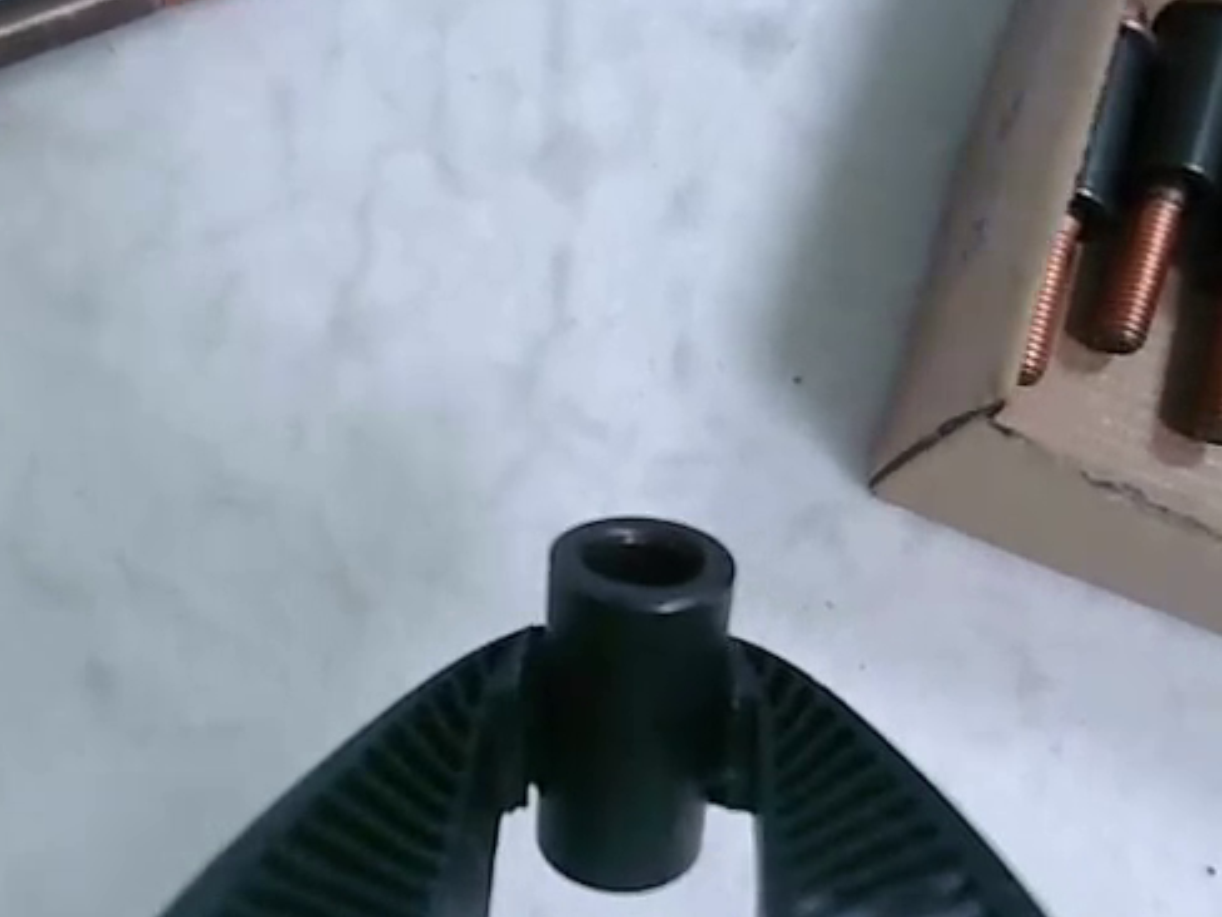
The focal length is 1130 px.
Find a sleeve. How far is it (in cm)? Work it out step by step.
Pixel: (629, 707)
Edges: (622, 891), (642, 518)
Size in the image = sqrt((642 - 622)^2 + (891 - 518)^2) = 374 px
Actual size ≈ 4.2 cm
Distance from the camera = focal length * actual size / size in the image = 1130 * 4.2 / 374 = 12.7 cm
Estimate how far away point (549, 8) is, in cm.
21.0
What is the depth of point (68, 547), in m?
0.175
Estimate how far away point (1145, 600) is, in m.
0.196
